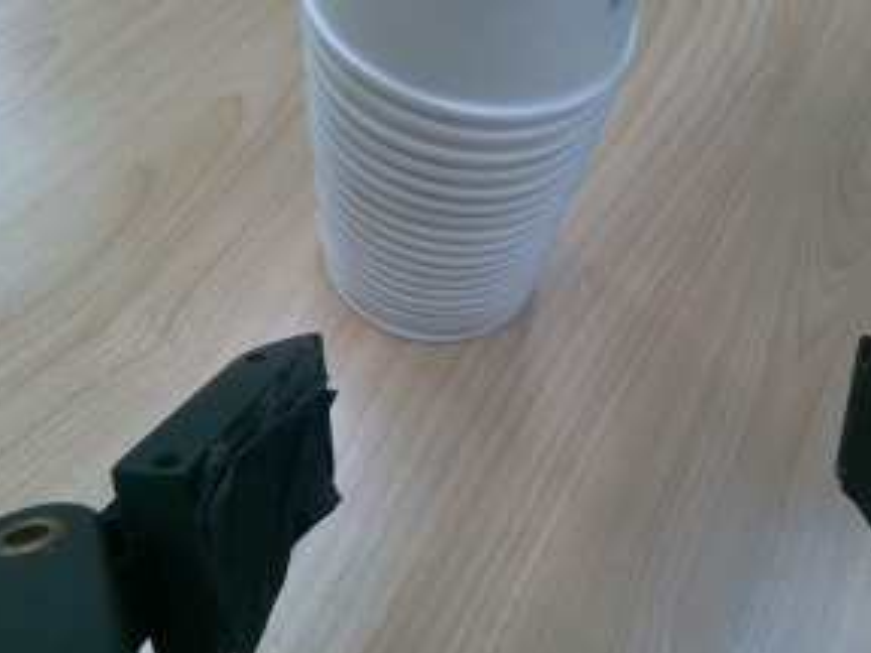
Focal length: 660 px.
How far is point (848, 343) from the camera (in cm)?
24.2
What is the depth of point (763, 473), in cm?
21.1
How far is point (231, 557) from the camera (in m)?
0.067
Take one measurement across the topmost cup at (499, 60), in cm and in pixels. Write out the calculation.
Actual size ≈ 5.4 cm
Endpoints: (352, 60), (624, 60)
Size in the image = 624 - 352 = 272 px
